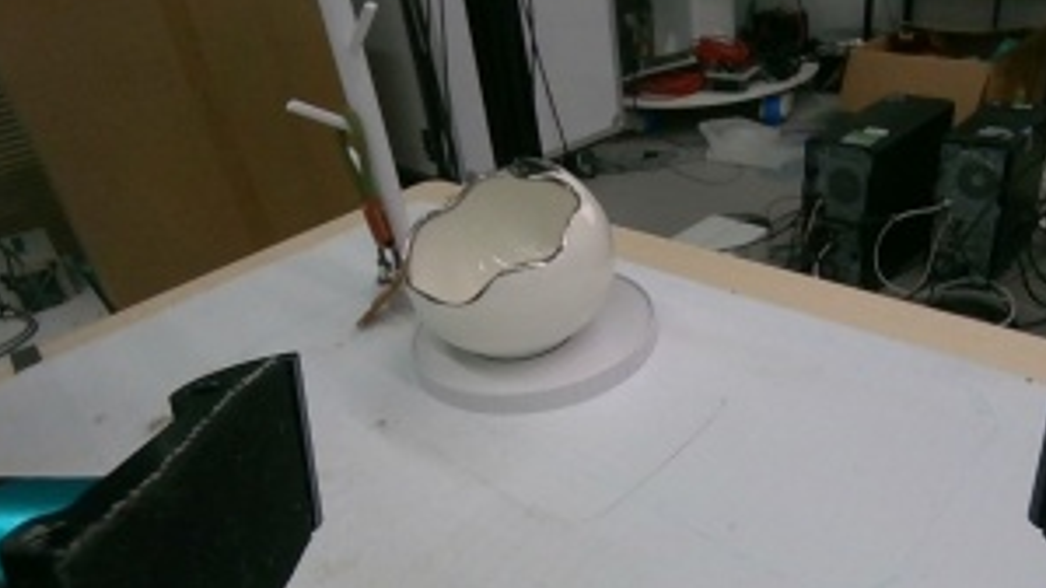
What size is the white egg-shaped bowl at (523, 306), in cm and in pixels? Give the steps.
Physical size: about 12.6 cm
Edge pixels: (418, 313), (605, 219)
Size in pixels = sqrt((605 - 418)^2 + (313 - 219)^2) = 209 px
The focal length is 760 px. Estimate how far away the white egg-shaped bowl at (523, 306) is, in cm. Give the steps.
Distance from the camera = focal length * physical size / size in pixels = 760 * 12.6 / 209 = 45.8 cm
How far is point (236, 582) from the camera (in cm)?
7.3
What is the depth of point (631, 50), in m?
3.257
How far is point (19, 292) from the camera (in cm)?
173.3
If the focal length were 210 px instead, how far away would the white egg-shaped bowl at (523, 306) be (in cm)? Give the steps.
Distance from the camera = focal length * physical size / size in pixels = 210 * 12.6 / 209 = 12.7 cm
